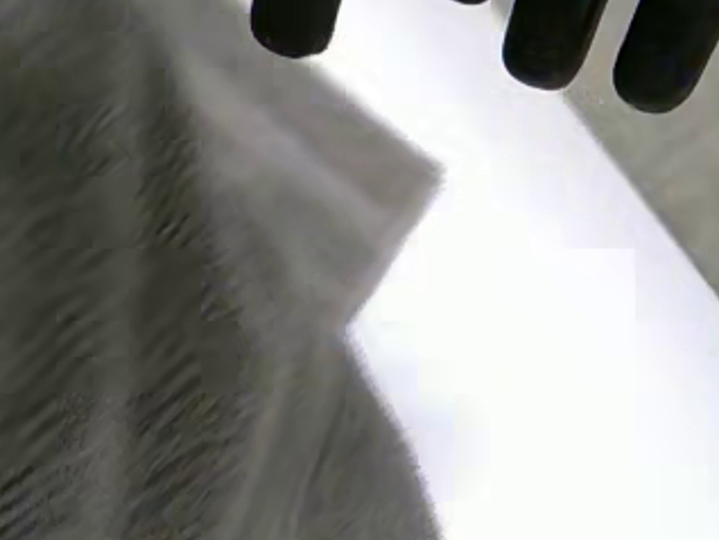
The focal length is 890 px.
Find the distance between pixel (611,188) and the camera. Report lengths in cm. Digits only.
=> 64.1
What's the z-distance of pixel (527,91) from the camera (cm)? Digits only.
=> 65.9
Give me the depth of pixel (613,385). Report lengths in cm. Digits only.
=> 48.9
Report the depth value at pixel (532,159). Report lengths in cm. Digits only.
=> 58.9
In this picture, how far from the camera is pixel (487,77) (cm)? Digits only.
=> 63.0
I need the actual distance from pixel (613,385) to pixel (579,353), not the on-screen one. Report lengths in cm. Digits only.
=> 2.5
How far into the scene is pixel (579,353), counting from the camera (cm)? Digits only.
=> 48.6
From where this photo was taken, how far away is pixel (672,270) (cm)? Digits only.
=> 61.5
